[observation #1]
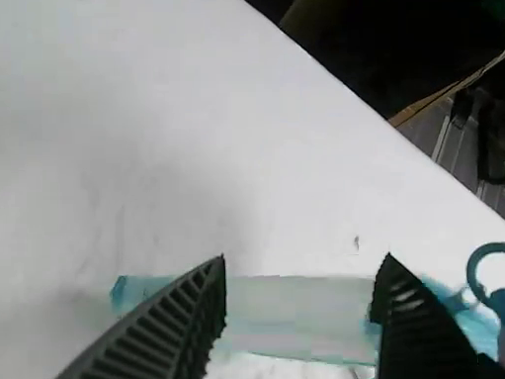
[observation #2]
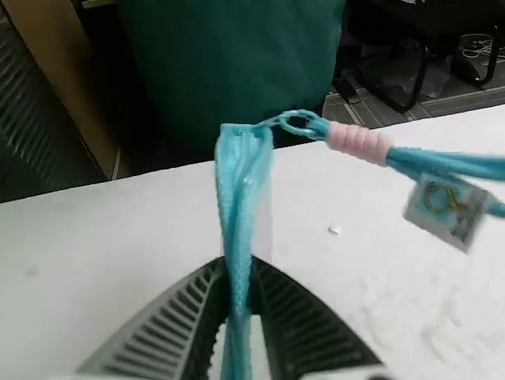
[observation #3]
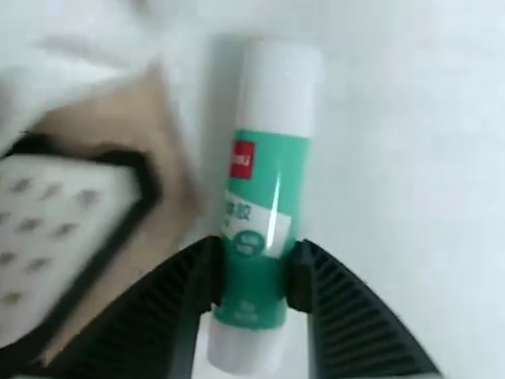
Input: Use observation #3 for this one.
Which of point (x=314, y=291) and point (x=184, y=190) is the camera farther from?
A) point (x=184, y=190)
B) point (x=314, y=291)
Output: A
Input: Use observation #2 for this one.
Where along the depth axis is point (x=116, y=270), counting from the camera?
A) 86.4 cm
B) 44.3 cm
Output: B
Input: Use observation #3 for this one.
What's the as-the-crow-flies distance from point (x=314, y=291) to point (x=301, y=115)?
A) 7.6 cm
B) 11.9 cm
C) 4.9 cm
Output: C
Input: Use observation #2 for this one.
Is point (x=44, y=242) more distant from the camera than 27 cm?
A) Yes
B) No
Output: A
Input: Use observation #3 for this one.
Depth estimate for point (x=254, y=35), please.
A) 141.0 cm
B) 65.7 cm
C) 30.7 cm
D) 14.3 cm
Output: D
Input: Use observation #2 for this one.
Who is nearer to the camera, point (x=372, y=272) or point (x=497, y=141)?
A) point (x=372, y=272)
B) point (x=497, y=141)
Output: A
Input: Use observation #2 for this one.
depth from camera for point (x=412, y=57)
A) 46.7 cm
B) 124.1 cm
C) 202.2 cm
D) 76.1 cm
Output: C
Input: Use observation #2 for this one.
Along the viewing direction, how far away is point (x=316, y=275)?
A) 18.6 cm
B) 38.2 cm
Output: B
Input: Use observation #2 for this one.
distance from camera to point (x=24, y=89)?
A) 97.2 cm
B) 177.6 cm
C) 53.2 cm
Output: A
